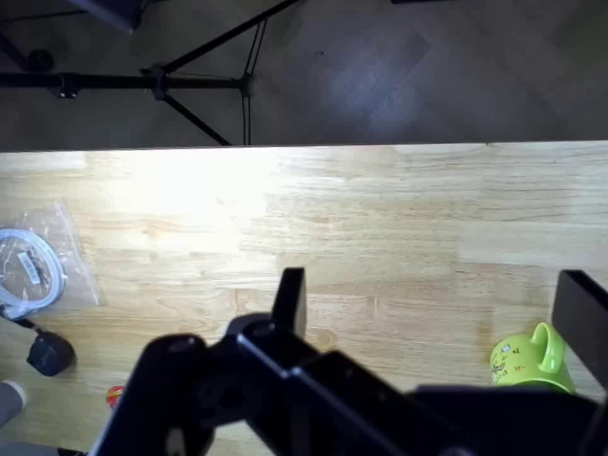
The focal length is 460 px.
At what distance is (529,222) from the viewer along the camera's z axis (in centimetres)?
49.7

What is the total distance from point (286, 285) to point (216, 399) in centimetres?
4.0

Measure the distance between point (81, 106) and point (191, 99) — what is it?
1.396 feet

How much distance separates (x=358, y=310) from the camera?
0.595 m

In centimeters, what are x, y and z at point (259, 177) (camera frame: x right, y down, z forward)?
(-5.4, -6.3, 59.2)

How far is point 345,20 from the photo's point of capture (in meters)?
1.313

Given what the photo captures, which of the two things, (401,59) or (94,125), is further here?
(94,125)

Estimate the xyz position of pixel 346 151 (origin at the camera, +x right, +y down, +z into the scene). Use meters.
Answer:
(0.050, -0.091, 0.548)

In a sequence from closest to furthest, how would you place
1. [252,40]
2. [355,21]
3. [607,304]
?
[607,304] → [355,21] → [252,40]

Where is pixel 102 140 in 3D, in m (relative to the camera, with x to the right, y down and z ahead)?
(-0.690, -0.303, 1.679)

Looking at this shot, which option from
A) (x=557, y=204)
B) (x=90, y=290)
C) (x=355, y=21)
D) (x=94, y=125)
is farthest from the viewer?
(x=94, y=125)

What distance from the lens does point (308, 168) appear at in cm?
56.8

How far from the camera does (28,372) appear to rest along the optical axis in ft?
2.715

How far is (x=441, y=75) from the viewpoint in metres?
1.258

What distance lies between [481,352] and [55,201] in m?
0.626

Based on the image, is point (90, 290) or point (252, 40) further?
point (252, 40)

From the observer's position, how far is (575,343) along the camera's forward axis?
13.9cm

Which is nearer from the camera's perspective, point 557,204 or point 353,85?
point 557,204

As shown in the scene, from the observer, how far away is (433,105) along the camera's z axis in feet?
4.202

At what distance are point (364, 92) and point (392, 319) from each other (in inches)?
36.01

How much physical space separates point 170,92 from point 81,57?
34.9 centimetres

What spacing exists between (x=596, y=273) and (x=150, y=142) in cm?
144.7

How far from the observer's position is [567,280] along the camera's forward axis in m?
0.144
